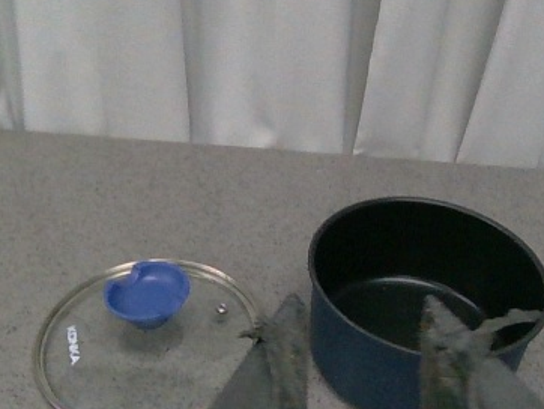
**Question:** how far in front of the tool tip is the lid at (128, 366), along the approach
Use a full sentence.
**Answer:** The axial distance from the jaws to the lid at (128, 366) is 244 mm.

**Question:** How far left/right must the TCP travel to sit in line with the lid at (128, 366)? Use a full sentence.
**Answer:** The left-right offset of the lid at (128, 366) with respect to the end effector is 134 mm left.

**Question:** Looking at the wrist camera feed, what's the up/down separation between the lid at (128, 366) and the gripper's pointing line? Use a full sentence.
**Answer:** In the tool frame, the up-or-down offset from the tool line to the lid at (128, 366) is 254 mm down.

